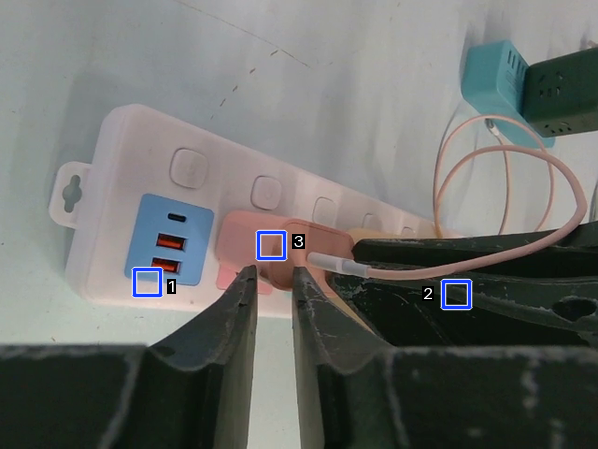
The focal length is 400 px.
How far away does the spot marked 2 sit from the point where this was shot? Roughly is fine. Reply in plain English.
Depth: 0.13 m.
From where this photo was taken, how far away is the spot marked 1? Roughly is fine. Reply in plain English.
Its depth is about 0.16 m.
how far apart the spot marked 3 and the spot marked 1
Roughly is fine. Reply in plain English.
It's about 0.05 m.
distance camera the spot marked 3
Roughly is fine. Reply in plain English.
Depth: 0.15 m.
